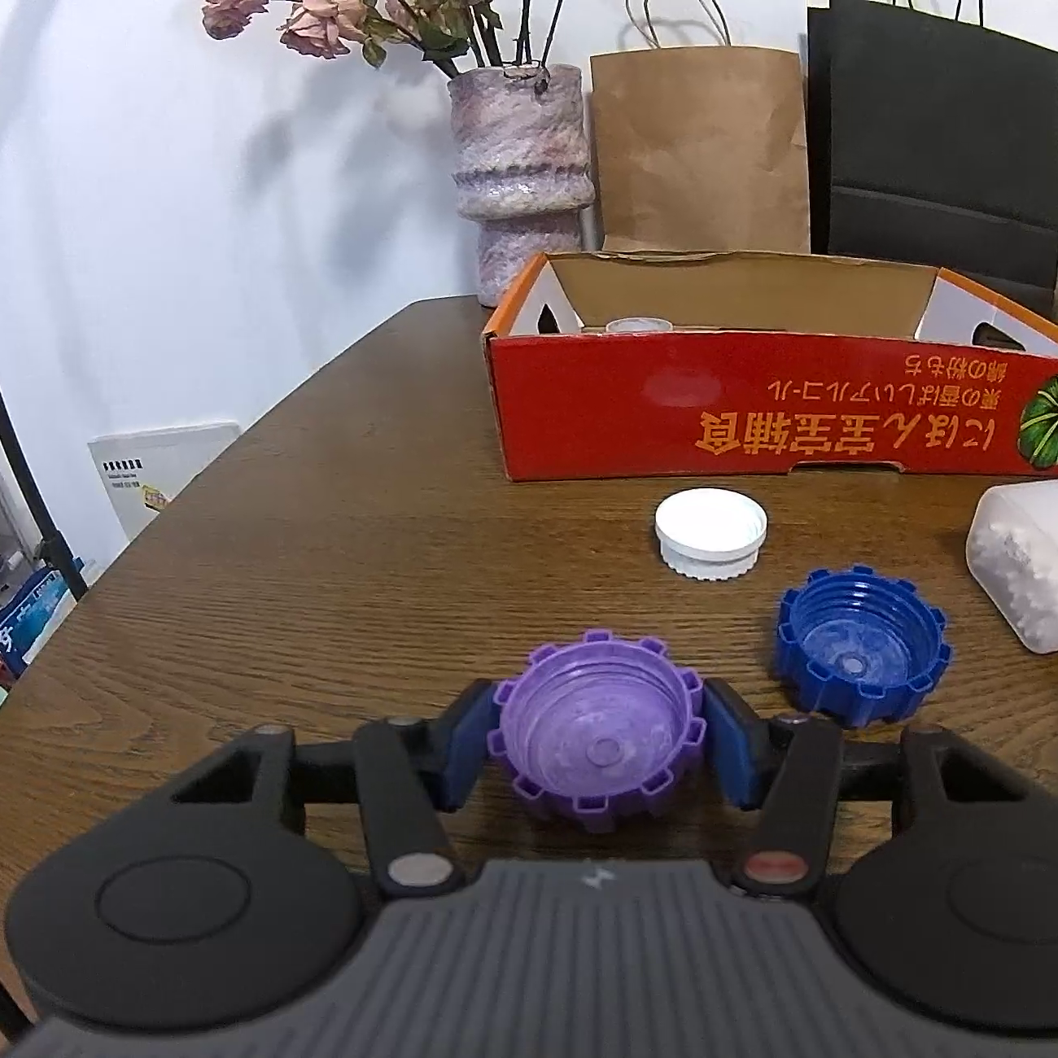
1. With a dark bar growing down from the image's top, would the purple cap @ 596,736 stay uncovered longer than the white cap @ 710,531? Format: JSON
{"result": "yes"}
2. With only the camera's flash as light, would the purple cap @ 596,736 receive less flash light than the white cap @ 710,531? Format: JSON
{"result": "no"}
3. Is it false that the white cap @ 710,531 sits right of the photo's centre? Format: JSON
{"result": "no"}
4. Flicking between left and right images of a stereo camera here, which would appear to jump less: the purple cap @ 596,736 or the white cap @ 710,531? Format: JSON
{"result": "the white cap"}
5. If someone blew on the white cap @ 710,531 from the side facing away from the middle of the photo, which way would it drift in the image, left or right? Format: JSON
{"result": "left"}
